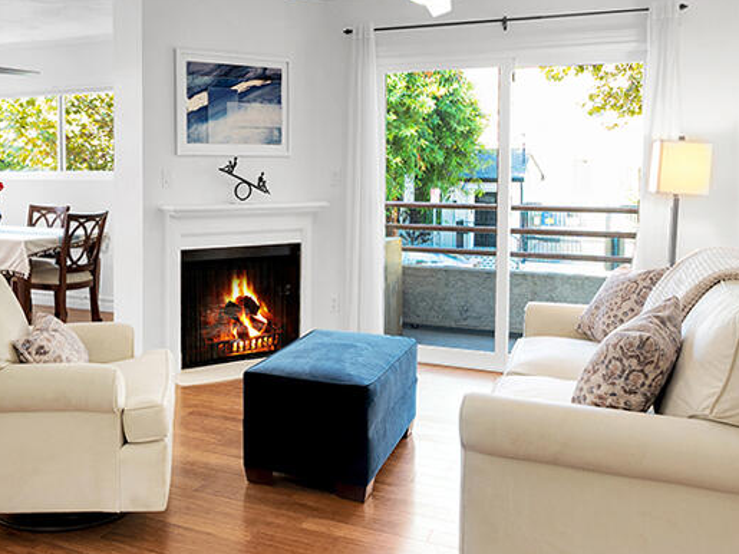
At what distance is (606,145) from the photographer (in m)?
5.43

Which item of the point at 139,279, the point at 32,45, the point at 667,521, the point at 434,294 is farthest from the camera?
the point at 32,45

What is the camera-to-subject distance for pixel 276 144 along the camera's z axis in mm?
5581

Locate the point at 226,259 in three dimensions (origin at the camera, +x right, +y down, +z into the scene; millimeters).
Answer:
(-970, -123, 5436)

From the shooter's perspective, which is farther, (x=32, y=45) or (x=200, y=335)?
(x=32, y=45)

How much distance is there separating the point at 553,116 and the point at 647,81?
2.11ft

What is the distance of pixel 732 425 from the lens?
8.26 ft

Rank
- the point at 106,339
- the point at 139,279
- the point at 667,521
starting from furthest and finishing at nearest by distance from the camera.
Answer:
the point at 139,279
the point at 106,339
the point at 667,521

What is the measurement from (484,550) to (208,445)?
174cm

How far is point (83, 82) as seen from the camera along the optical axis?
7.47 meters

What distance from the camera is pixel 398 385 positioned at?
12.7 ft

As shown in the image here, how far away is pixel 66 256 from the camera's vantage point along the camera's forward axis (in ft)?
20.8

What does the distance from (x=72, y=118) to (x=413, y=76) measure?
12.1 ft

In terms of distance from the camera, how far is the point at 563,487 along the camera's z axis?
263 centimetres

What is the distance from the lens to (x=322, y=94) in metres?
5.77

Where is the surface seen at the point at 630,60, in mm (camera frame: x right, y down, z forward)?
(1603, -1364, 5307)

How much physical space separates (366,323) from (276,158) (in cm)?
133

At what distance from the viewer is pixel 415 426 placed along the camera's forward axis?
4527 millimetres

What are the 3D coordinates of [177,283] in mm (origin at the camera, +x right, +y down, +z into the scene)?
(-1241, 41, 5176)

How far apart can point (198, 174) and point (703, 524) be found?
3662 millimetres

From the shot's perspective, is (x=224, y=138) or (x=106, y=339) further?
(x=224, y=138)

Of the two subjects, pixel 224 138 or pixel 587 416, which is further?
pixel 224 138

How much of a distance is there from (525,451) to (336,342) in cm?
155
